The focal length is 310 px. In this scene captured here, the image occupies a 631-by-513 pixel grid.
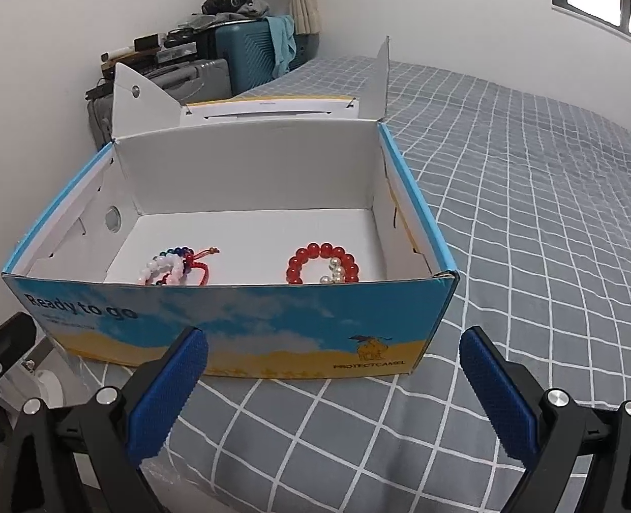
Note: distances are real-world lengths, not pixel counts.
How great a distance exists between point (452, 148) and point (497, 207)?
238 millimetres

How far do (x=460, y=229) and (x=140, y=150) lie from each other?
41.6 centimetres

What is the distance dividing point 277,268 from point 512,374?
0.271 metres

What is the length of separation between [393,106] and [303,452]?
86.7 cm

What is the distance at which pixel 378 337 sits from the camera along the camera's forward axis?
7.63 inches

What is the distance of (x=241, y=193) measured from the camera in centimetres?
38.3

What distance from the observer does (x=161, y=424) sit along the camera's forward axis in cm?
7.1

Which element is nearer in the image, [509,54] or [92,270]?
[92,270]

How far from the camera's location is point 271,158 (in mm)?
350

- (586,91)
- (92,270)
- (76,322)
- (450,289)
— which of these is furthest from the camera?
(586,91)

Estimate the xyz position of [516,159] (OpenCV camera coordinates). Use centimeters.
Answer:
(43.7, -21.0, 55.8)

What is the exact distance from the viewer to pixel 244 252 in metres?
0.344

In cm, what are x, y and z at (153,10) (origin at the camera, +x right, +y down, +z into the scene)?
(-59.9, -85.2, 74.1)

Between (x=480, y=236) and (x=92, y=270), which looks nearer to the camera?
(x=92, y=270)

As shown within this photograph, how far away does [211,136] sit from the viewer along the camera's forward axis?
1.081 ft

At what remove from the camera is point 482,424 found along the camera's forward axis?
0.192 meters

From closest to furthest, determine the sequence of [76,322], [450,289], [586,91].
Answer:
[450,289]
[76,322]
[586,91]

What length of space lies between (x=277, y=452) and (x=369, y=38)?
1393mm

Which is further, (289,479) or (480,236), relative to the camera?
(480,236)

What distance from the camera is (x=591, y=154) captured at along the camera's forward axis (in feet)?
2.001

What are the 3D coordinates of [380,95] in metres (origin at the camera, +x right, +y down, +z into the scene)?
(0.077, -0.197, 0.342)

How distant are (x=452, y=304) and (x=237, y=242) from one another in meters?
0.243

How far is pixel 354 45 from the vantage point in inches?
44.14
